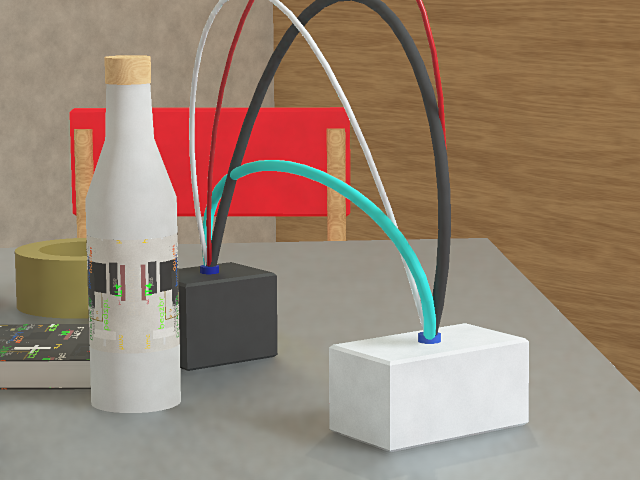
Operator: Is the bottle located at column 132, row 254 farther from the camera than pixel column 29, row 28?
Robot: no
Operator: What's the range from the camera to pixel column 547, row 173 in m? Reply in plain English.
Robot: 4.77 metres or so.
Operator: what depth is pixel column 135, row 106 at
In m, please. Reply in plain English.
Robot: Looks like 1.25 metres.
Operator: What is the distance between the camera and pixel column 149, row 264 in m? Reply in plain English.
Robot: Maybe 1.26 metres.
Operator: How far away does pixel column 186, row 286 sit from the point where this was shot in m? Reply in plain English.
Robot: It's 1.38 metres away.
